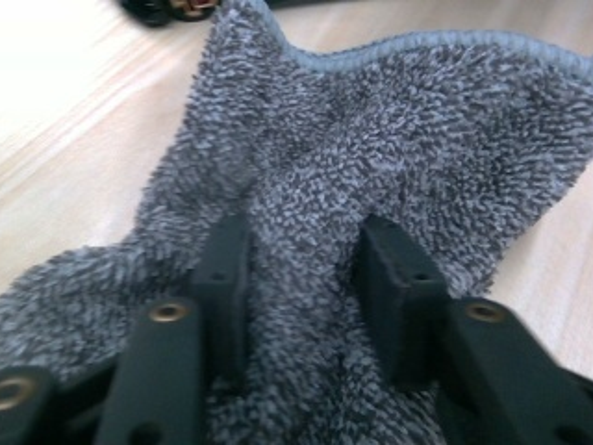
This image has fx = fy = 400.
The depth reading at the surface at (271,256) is nine centimetres.
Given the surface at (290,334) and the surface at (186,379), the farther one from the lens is the surface at (290,334).
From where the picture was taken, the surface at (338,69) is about ten centimetres away.
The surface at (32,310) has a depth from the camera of eight centimetres.
